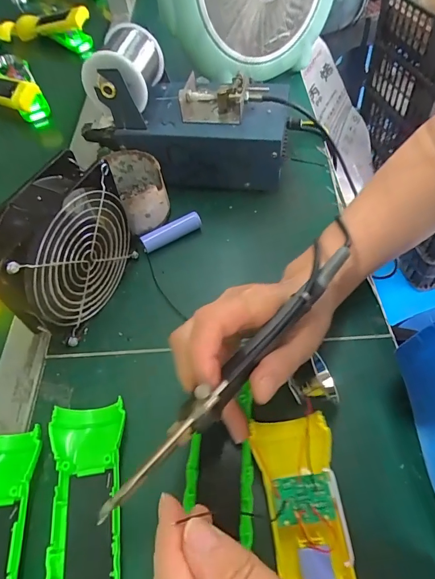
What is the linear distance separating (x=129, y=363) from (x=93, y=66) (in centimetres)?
27.3

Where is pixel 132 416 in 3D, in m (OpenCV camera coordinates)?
(-0.067, 0.100, 0.295)

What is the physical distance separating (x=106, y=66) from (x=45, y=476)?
0.350m

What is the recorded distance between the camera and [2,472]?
0.268 metres

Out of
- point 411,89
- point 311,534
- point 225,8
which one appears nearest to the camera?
point 311,534

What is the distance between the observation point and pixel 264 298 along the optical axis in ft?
0.769

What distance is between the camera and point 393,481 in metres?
0.252

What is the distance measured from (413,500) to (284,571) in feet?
0.319

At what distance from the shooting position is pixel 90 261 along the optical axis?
1.010 ft

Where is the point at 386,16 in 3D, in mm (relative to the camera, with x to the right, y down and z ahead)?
(469, -756, 1038)

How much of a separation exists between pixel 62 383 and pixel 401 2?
124.5cm

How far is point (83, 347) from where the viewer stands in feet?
1.078

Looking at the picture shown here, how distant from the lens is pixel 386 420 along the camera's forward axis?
28.0cm

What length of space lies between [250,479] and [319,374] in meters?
0.092

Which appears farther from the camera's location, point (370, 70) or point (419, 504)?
point (370, 70)

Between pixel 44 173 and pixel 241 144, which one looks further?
pixel 241 144

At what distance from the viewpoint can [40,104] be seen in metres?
0.575

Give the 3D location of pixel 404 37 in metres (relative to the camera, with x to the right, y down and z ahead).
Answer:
(0.493, -0.664, 0.987)

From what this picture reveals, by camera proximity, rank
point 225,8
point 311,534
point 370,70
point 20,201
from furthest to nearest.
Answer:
point 370,70 → point 225,8 → point 20,201 → point 311,534

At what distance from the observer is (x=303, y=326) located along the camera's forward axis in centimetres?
24.3

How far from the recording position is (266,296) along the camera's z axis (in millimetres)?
237

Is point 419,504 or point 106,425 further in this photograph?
point 106,425

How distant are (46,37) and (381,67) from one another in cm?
91.8
